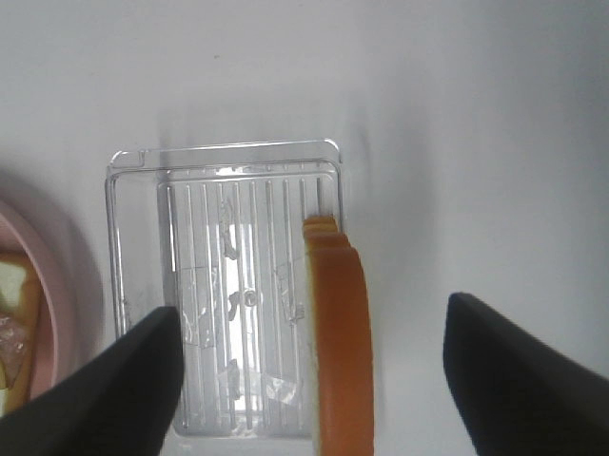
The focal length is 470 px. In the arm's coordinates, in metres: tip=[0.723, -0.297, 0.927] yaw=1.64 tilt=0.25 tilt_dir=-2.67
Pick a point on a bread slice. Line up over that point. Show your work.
Bread slice: at (341, 320)
Spot straight below the gripper: (316, 273)
Offset right in the picture ~ 0.010 m
Offset up in the picture ~ -0.015 m
Picture right, in the arm's axes = (cos(yaw), sin(yaw)) = (cos(1.64), sin(1.64)) = (-0.069, 0.998)
Picture up, in the arm's axes = (-sin(yaw), cos(yaw)) = (-0.998, -0.069)
Move = offset right * picture right + offset up * picture up = 0.010 * (-0.069, 0.998) + (-0.015) * (-0.998, -0.069) = (0.014, 0.011) m
Target = tip + move = (0.723, -0.297) + (0.014, 0.011) = (0.737, -0.286) m
Length of the move = sqrt(0.014**2 + 0.011**2) = 0.018 m
Already lined up (within 0.02 m)? 0.018 < 0.02, so yes
